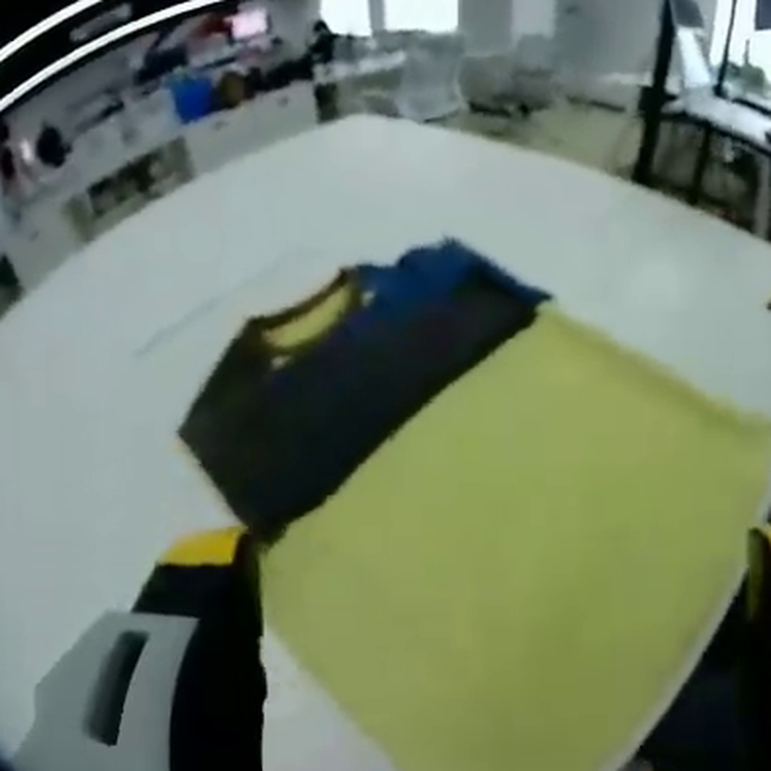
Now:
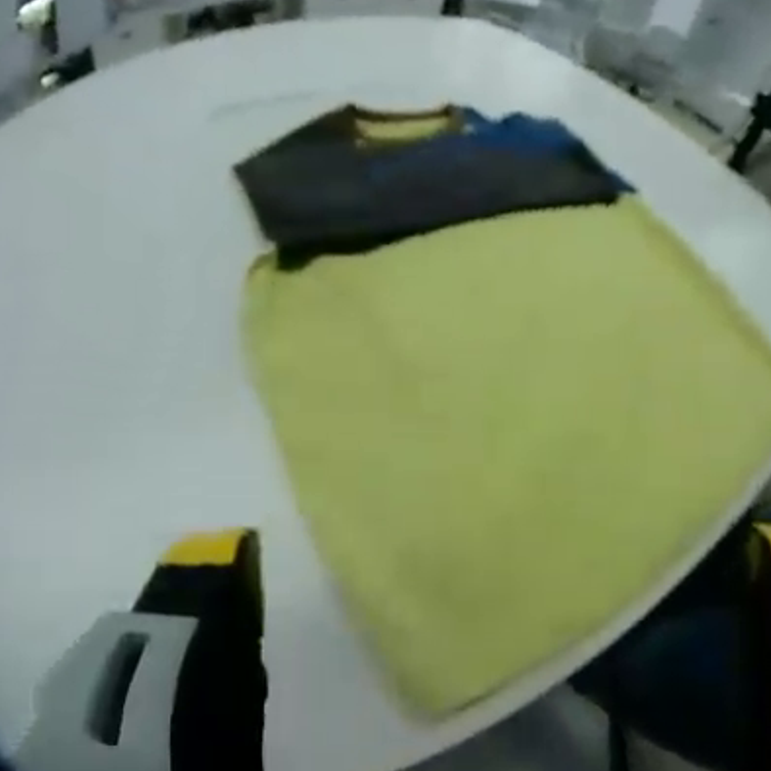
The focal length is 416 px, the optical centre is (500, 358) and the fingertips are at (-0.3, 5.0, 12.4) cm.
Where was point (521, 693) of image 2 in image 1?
out of view
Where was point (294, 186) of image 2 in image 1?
[237, 442]
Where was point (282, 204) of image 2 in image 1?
[236, 473]
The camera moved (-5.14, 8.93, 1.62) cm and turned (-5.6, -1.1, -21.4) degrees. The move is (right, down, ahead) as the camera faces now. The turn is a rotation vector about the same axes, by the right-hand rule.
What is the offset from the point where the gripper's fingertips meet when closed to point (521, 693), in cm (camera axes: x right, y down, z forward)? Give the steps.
Match in image 1: out of view, so can't triangulate
Depth by eye ≈ 13.0 cm
Right of the camera ≈ 0.9 cm
Down from the camera ≈ 13.8 cm
Offset = (right, down, depth) - fingertips = (0.9, 13.8, 13.0) - (-0.3, 5.0, 12.4) = (1.2, 8.8, 0.6) cm
Would the fingertips close on that exact spot? no
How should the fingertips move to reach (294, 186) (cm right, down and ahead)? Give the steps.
Match in image 1: (237, 442)
Lens distortion: too large to triangulate
Depth by eye ≈ 25.9 cm
Right of the camera ≈ -15.0 cm
Down from the camera ≈ -12.6 cm
Offset = (right, down, depth) - fingertips = (-15.0, -12.6, 25.9) - (-0.3, 5.0, 12.4) = (-14.7, -17.6, 13.5) cm
Would the fingertips close on that exact spot? no
